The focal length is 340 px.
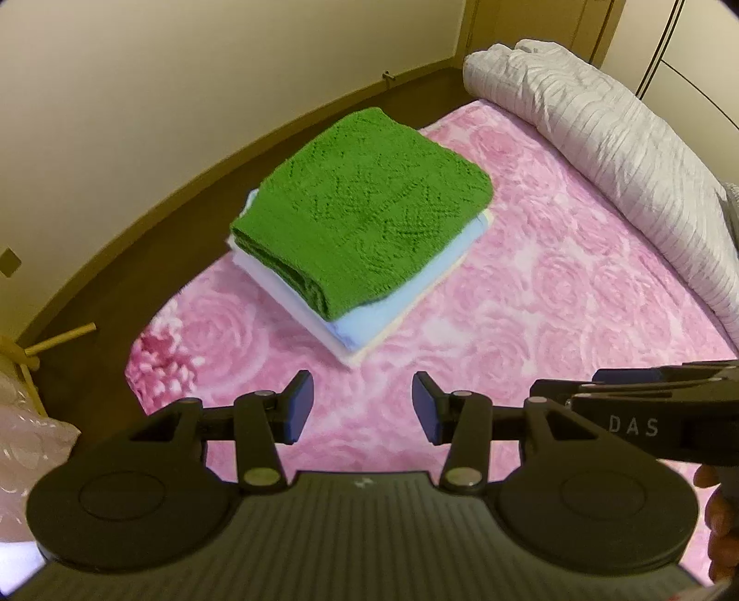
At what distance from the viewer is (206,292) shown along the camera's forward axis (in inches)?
16.17

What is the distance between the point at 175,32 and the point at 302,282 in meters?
0.981

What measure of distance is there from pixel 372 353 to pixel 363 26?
1441 millimetres

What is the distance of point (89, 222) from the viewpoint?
87.2 cm

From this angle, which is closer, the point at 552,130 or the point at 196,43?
the point at 552,130

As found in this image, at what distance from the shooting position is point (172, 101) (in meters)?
0.849

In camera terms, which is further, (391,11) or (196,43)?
(391,11)

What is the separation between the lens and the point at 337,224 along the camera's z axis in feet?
1.113

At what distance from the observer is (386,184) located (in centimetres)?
36.9

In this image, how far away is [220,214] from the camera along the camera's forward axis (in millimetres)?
1188

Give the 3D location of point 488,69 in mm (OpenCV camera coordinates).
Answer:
(287, -544, 658)

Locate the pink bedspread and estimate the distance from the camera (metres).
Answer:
(531,287), 0.479 metres

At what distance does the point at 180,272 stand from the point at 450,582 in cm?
124.1

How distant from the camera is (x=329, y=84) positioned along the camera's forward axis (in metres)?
1.299

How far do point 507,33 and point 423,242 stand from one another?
6.475 ft

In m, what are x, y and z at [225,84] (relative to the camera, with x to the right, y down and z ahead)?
(-0.499, -0.735, 0.955)

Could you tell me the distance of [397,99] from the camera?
154.0cm

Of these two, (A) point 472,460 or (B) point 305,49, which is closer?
(A) point 472,460
